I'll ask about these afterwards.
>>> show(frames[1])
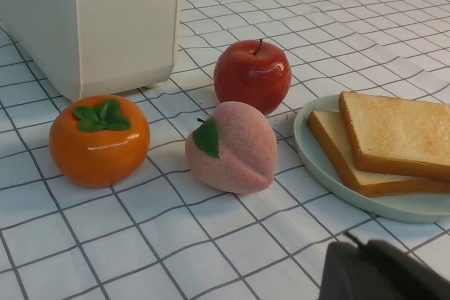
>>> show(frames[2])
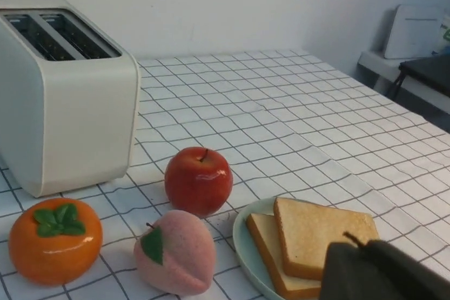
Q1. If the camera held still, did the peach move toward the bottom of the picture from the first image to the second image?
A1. Yes.

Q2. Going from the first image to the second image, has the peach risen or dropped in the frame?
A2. Dropped.

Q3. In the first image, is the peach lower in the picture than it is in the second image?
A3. No.

